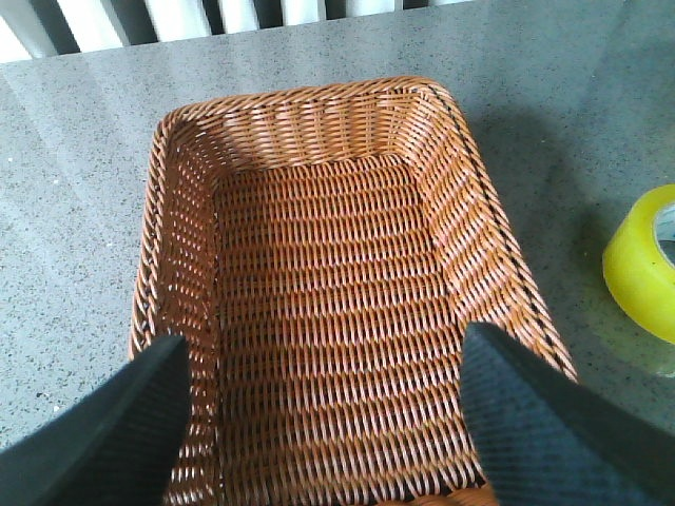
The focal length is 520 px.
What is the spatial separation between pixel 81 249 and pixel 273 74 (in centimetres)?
26.7

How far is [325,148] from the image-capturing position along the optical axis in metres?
0.453

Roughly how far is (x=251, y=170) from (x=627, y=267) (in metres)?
0.303

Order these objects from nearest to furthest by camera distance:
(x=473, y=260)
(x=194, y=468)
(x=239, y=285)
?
(x=194, y=468) < (x=473, y=260) < (x=239, y=285)

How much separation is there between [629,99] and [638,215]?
205 mm

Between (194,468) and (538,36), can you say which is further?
(538,36)

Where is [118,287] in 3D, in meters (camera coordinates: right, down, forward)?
(-0.171, 0.045, 0.405)

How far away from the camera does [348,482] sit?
0.999 feet

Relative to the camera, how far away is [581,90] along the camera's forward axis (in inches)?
20.68

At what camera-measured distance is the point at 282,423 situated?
1.075ft

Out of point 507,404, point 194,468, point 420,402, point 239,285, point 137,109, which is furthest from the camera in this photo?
point 137,109

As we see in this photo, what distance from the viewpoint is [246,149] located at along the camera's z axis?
44.9 centimetres

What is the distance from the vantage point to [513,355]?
9.5cm

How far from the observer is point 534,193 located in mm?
447

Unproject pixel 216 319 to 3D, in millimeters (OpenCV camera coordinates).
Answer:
(-87, 65, 371)

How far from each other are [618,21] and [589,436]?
2.134 feet

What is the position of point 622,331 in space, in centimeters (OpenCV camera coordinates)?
(20.1, 7.2, 36.9)

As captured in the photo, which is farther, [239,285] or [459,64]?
[459,64]

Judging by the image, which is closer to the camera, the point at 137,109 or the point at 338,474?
the point at 338,474

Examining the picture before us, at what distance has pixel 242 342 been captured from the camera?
0.361m

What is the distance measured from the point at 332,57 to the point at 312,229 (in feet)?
0.811

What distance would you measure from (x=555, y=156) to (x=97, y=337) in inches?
16.16

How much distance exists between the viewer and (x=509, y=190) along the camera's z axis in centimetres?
44.9
